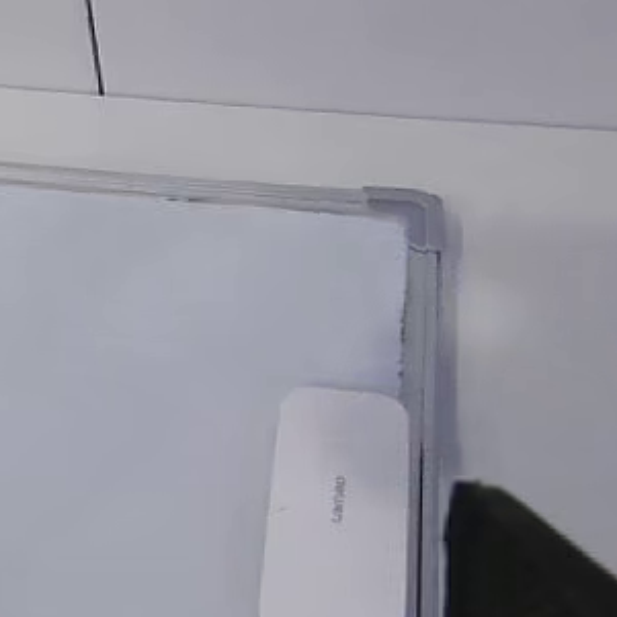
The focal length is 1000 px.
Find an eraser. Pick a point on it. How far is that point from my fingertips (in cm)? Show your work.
Where the fingertips would meet: at (183, 550), depth ≈ 12.1 cm
Eraser: at (335, 523), depth ≈ 45.8 cm
Ahead = object depth - fingertip depth = 45.8 - 12.1 = 33.7 cm
Right of the fingertips ≈ 6.6 cm
Down from the fingertips ≈ 5.8 cm
Total distance = √(ahead² + right² + down²) = √(33.7² + 6.6² + 5.8²) = 34.8 cm
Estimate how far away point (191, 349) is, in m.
0.543
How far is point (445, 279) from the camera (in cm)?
57.0
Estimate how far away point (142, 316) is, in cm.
55.8
